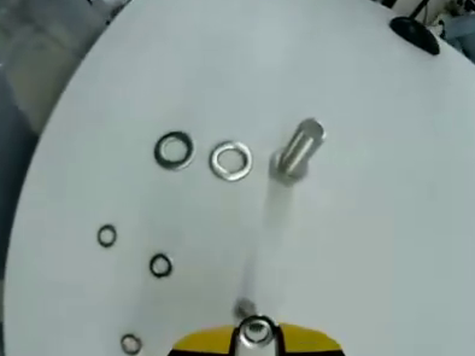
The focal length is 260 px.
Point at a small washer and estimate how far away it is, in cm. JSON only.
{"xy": [230, 175], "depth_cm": 20.8}
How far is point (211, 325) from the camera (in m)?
0.18
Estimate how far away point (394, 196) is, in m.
0.23
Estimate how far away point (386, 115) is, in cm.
25.0
